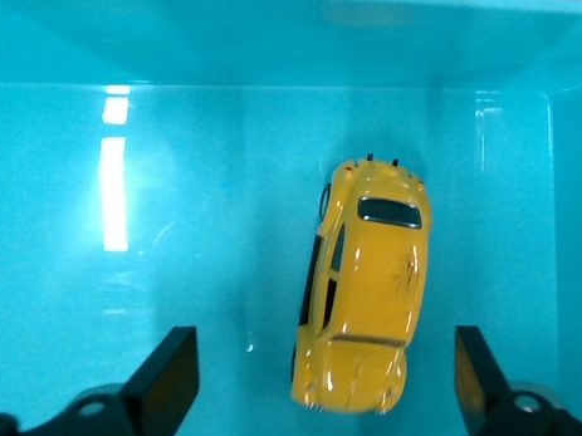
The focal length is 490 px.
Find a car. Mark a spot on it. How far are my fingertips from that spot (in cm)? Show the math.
Where the fingertips would meet: pixel (326, 340), depth ≈ 16.4 cm
Car: pixel (366, 288), depth ≈ 18.2 cm
Forward = object depth - fingertip depth = 18.2 - 16.4 = 1.8 cm
Right of the fingertips ≈ 1.4 cm
Down from the fingertips ≈ -1.3 cm
Straight-line distance = sqrt(forward^2 + right^2 + down^2) = sqrt(1.8^2 + 1.4^2 + (-1.3)^2) = 2.6 cm
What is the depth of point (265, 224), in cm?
20.9
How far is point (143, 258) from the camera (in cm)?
19.5
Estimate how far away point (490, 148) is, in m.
0.233
